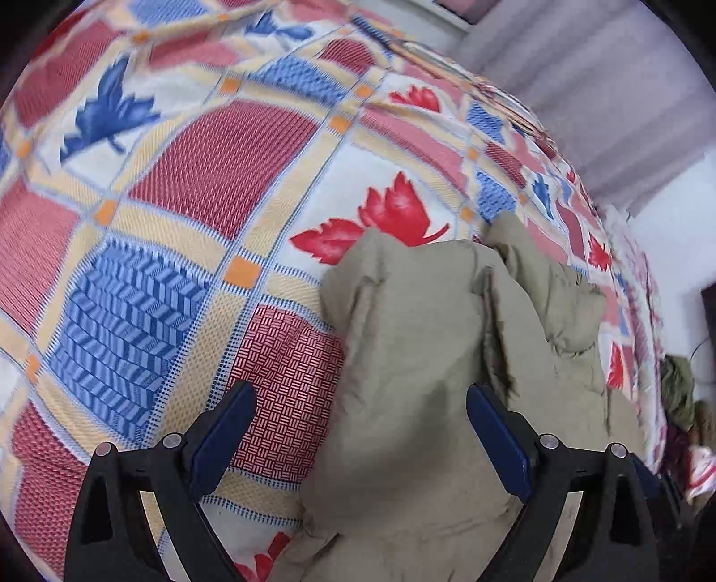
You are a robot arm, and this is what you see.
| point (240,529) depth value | 4.1 inches |
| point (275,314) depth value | 6.0 inches |
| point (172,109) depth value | 6.0 inches |
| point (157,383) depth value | 4.0 inches |
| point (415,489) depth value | 4.5 inches |
